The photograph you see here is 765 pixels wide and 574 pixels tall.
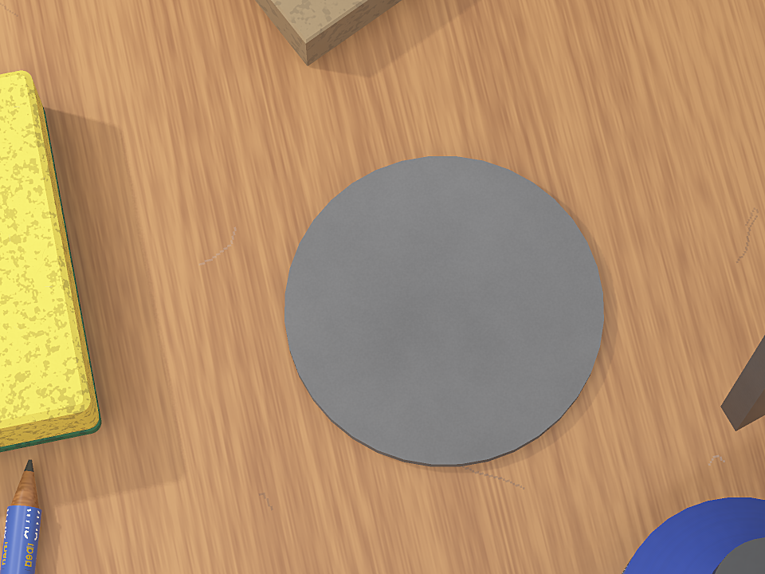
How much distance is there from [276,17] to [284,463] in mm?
146

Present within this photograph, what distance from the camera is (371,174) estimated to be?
0.771 metres

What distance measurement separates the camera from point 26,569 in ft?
2.399

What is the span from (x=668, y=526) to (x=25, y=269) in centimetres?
22.0

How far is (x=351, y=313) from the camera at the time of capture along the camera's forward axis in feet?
2.490

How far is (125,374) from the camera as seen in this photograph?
758mm

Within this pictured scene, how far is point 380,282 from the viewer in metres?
0.762

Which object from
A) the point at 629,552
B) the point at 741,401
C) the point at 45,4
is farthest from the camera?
the point at 45,4

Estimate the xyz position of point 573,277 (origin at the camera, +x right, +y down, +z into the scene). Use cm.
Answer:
(6.1, -0.3, 76.2)

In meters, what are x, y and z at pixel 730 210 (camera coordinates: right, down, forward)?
(0.112, -0.025, 0.773)

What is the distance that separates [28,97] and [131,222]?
0.054 m

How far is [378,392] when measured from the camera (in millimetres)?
752

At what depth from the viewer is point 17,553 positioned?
73.1 cm

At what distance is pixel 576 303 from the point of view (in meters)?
0.760

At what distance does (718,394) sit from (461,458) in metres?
0.084

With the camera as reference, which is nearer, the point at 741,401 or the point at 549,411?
the point at 741,401

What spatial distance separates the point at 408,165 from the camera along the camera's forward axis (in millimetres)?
772

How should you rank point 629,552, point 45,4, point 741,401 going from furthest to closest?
1. point 45,4
2. point 629,552
3. point 741,401

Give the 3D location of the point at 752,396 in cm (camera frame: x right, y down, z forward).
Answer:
(9.6, 2.8, 62.2)

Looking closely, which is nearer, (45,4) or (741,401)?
(741,401)

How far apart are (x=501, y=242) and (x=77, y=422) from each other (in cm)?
14.6

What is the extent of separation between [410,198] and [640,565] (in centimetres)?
18.2
